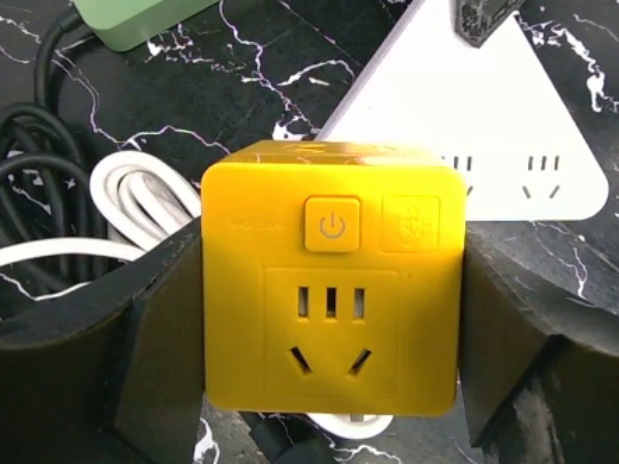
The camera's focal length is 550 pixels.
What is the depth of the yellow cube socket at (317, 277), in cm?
12.2
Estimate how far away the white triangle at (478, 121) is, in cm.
26.2
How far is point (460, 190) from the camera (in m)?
0.12
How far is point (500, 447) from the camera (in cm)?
10.3
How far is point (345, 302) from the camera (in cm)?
12.1
